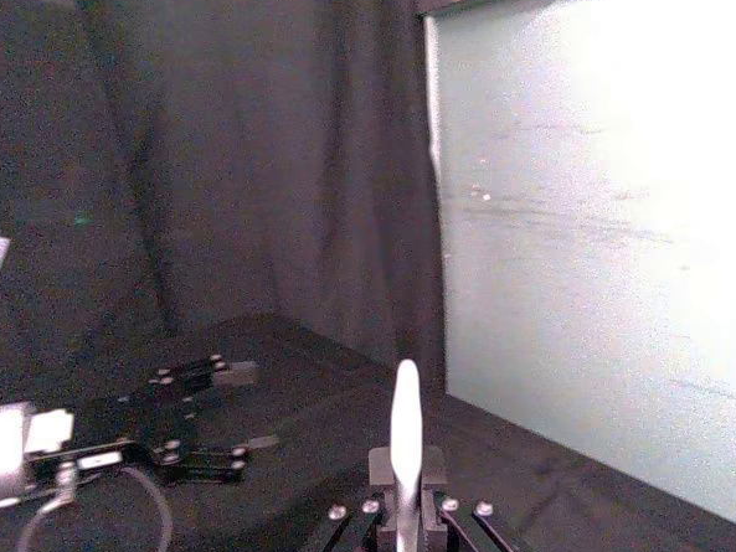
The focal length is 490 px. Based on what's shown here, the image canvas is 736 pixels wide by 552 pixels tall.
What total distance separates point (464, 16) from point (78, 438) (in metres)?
0.77

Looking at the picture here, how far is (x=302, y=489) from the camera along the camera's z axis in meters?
0.43

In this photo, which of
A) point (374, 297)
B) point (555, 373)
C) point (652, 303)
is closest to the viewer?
point (652, 303)

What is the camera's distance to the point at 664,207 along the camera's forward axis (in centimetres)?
62.1

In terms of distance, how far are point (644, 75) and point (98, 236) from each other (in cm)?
76.5

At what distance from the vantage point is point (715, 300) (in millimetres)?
601

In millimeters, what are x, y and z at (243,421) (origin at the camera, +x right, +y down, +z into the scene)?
(-139, 163, 545)

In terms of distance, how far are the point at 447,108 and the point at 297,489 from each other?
661 mm

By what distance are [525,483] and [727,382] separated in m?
0.38

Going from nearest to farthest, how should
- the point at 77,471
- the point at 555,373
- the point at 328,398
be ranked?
the point at 77,471
the point at 328,398
the point at 555,373

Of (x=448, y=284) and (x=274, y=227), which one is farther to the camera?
(x=448, y=284)

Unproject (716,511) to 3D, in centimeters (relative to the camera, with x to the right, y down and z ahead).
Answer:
(47.8, 32.4, 65.8)

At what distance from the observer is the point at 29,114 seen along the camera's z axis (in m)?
0.63

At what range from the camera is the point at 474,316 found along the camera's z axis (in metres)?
0.90

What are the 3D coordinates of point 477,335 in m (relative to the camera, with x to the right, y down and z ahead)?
(0.203, 0.111, 0.909)

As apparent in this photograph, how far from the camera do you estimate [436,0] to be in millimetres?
759

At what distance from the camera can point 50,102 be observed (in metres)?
0.63

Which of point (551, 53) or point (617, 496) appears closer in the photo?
point (617, 496)

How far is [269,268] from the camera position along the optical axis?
2.842 ft

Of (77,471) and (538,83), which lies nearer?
(77,471)

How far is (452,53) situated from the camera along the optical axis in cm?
80.4

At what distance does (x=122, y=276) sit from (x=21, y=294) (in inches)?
5.05

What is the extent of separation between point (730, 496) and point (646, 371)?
0.617 ft
